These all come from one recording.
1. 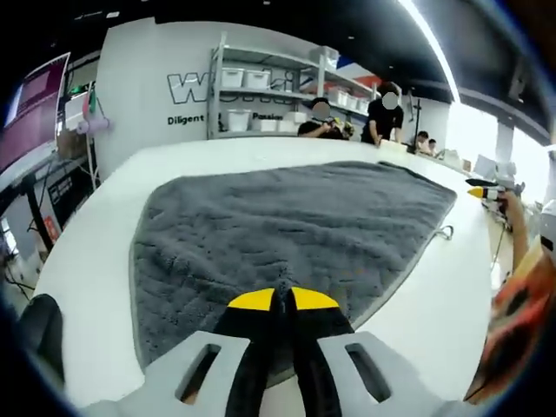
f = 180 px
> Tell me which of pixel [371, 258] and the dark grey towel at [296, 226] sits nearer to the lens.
Pixel [371, 258].
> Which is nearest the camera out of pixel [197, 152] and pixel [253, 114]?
Pixel [197, 152].
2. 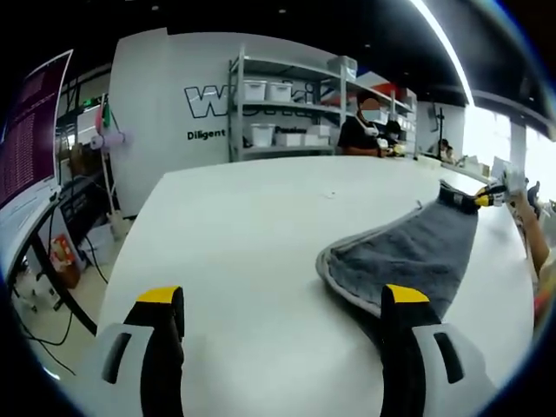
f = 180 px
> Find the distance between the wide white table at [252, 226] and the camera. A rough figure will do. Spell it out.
Thirty-one centimetres.
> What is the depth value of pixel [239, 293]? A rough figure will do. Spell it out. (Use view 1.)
Twelve centimetres.
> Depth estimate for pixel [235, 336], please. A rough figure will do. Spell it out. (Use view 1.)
Six centimetres.
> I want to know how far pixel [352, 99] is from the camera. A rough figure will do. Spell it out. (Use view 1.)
Two hundred eighty-four centimetres.
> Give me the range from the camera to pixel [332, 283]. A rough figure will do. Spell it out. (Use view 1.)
Thirteen centimetres.
